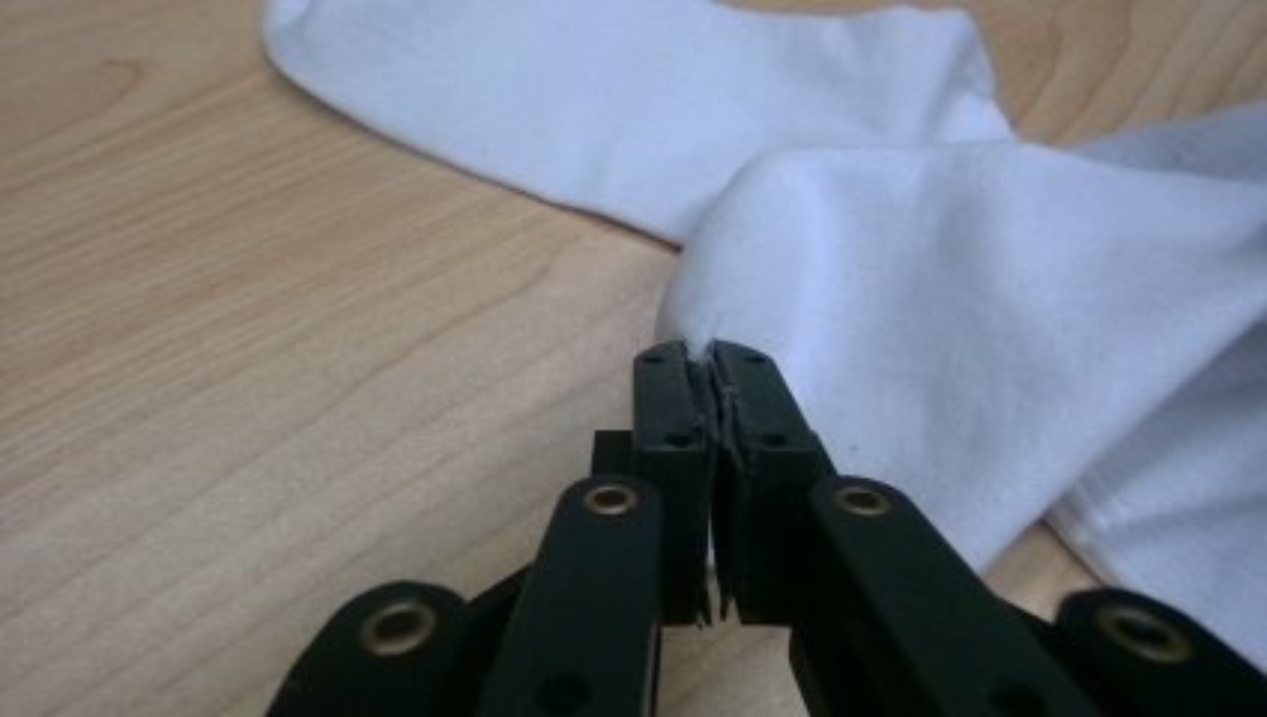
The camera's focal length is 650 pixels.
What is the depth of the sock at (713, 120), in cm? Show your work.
Real size ≈ 16.0 cm
Edge pixels: (360, 120), (1005, 120)
Apparent size = 1005 - 360 = 645 px
Depth = focal length × real size / apparent size = 650 × 16.0 / 645 = 16.1 cm
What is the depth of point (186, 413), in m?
0.112
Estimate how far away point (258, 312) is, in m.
0.121
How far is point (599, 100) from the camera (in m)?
0.156
